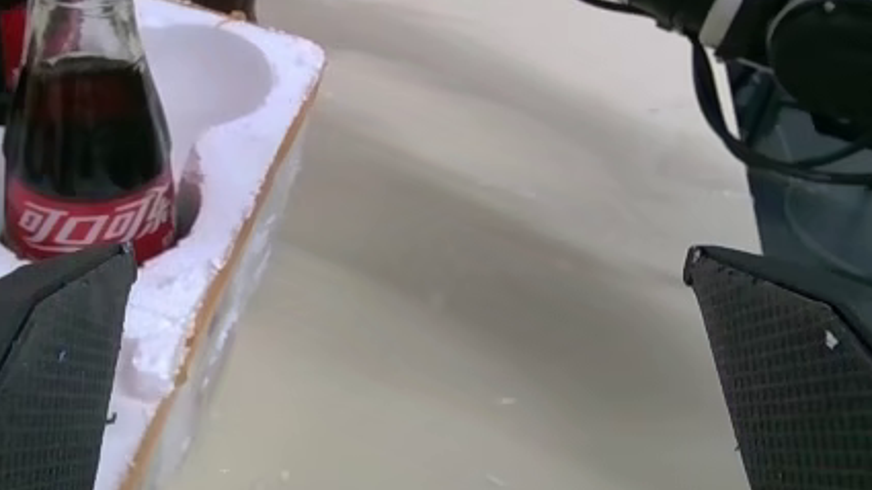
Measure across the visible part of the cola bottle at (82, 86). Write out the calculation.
Physical size ~ 3.6 cm
Opposite edges: (19, 86), (152, 86)
Apparent size = 152 - 19 = 133 px
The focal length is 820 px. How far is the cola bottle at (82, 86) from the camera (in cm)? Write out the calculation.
Distance = focal length * physical size / apparent size = 820 * 3.6 / 133 = 22.2 cm
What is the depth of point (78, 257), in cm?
9.1
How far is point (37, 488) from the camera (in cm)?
7.2
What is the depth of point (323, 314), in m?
0.358
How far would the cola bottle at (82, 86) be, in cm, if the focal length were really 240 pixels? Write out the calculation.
Distance = focal length * physical size / apparent size = 240 * 3.6 / 133 = 6.5 cm
